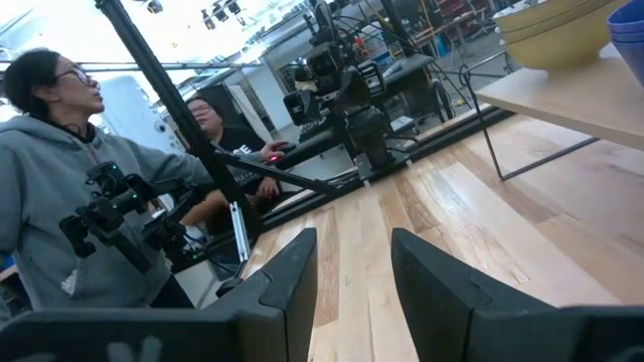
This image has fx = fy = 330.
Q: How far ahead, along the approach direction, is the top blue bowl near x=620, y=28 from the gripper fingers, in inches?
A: 5.3 inches.
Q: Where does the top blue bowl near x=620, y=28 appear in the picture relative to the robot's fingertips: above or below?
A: Above.
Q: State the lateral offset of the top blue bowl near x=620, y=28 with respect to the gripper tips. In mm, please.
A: Right by 180 millimeters.
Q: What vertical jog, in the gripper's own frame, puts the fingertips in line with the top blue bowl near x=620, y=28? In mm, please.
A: Up by 75 millimeters.
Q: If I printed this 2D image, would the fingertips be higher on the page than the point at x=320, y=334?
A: Yes.
